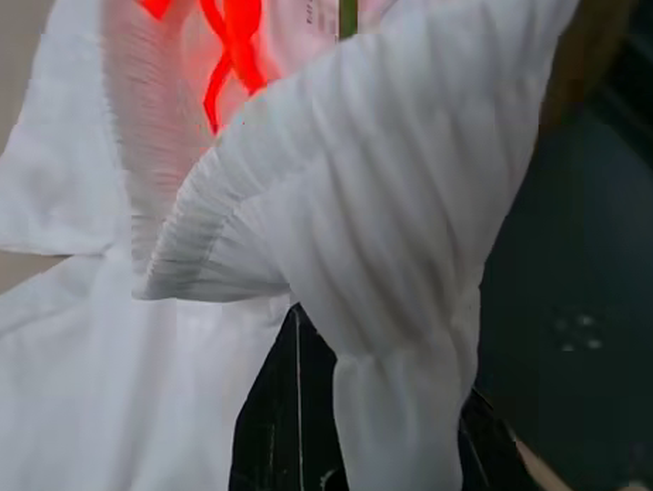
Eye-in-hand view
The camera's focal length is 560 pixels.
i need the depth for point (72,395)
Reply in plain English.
Approximately 9.3 inches.
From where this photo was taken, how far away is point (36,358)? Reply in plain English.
The camera is 9.9 inches from point (36,358).
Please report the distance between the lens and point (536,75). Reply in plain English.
Point (536,75) sits about 2.9 inches away.
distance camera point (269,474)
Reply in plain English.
Point (269,474) sits about 2.3 inches away.
